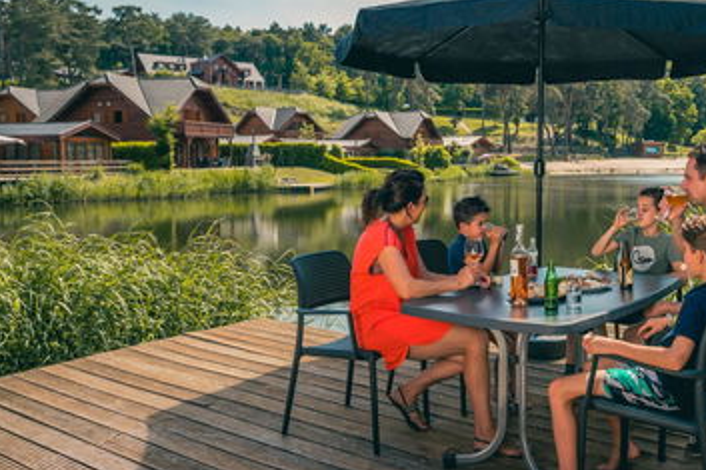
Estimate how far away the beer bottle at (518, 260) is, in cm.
274.2
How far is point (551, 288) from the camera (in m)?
2.638
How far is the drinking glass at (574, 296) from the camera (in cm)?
277.5
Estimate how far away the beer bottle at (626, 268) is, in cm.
310.2
